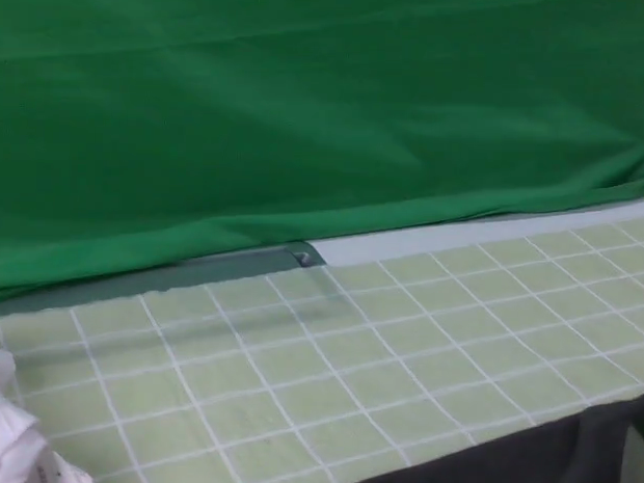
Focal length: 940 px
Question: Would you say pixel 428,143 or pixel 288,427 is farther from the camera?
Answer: Pixel 428,143 lies farther out.

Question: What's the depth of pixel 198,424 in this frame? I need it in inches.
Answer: Close to 21.7 in.

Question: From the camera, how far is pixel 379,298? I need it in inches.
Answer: 27.0 in, roughly.

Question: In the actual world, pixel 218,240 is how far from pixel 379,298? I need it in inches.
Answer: roughly 5.1 in

